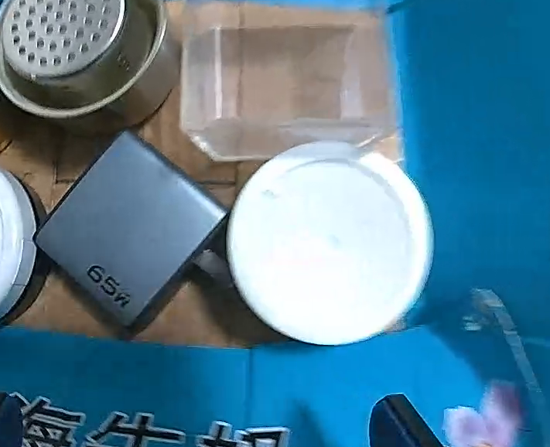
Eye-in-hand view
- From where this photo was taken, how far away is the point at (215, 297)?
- 18.5 centimetres
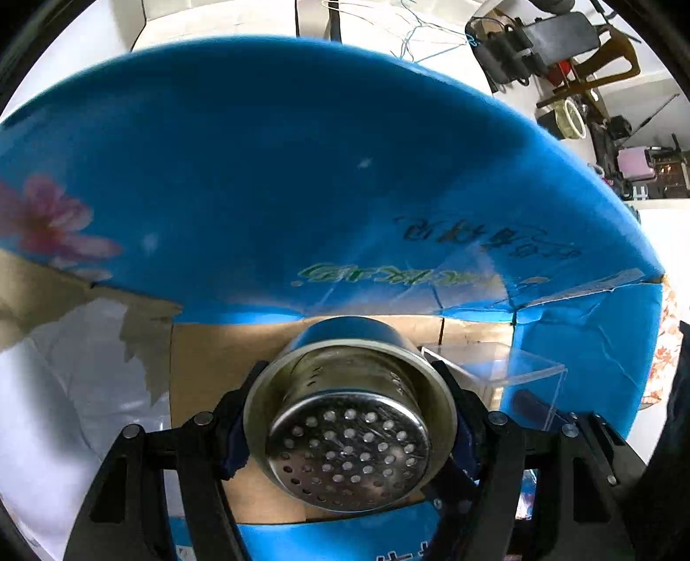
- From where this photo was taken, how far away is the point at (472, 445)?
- 6.3 centimetres
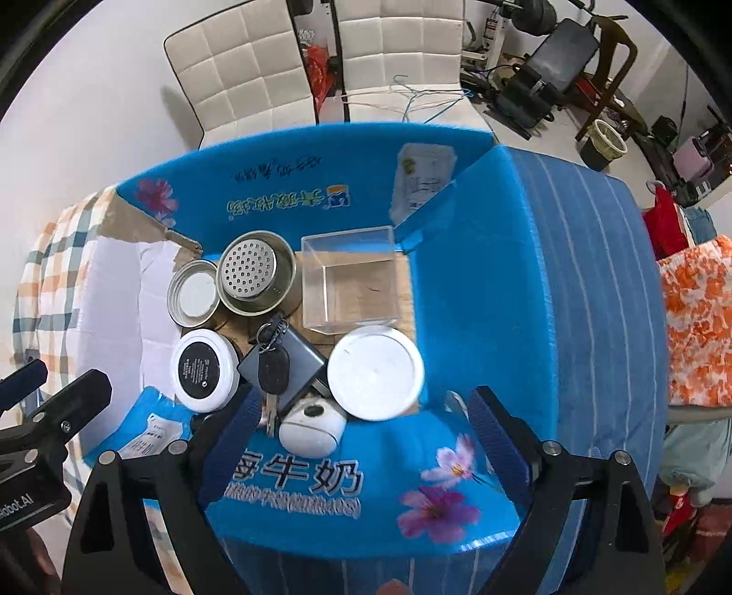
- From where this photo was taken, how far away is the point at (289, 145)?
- 16.4 centimetres
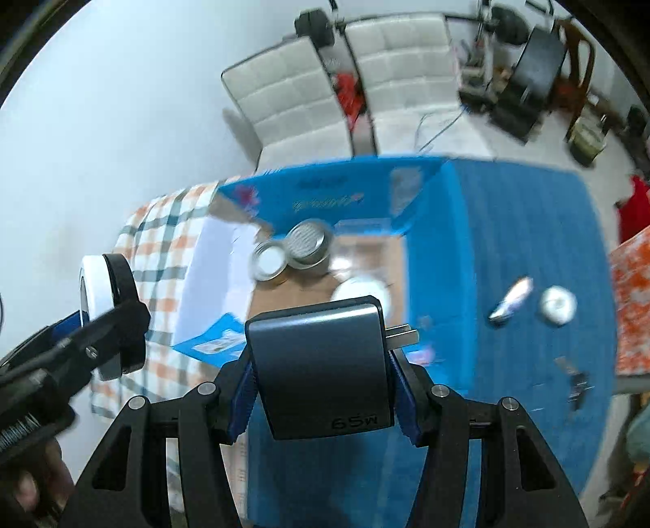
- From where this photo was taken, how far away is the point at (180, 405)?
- 6.4 centimetres
